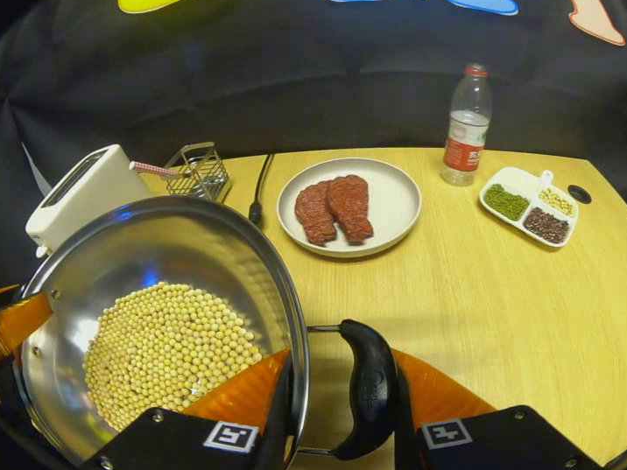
How far does the bottle at [468, 128] lie from the point of view of this shot?

approx. 33.8 cm

Next, the distance between the bottle at [468, 128] and the wooden table at [524, 312].

approx. 29.6 cm

What distance is the point at [416, 128] from the camera at?

approx. 49.3 cm

